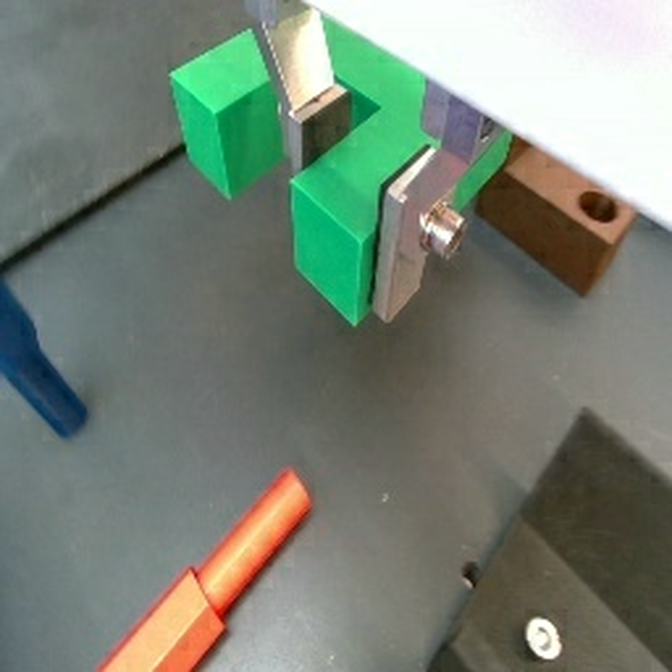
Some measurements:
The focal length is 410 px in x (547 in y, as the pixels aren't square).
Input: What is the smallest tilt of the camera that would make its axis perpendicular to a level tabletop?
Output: 37°
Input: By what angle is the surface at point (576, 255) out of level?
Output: 89°
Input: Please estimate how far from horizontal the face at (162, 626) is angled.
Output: 2°
